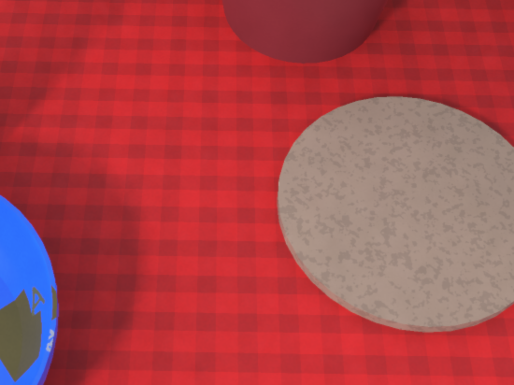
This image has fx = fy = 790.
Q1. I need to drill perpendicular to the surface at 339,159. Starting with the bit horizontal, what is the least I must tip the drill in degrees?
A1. 90°.

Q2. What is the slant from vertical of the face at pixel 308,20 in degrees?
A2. 10°.

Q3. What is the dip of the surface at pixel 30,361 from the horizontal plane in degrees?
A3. 44°.

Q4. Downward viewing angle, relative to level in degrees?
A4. 57°.

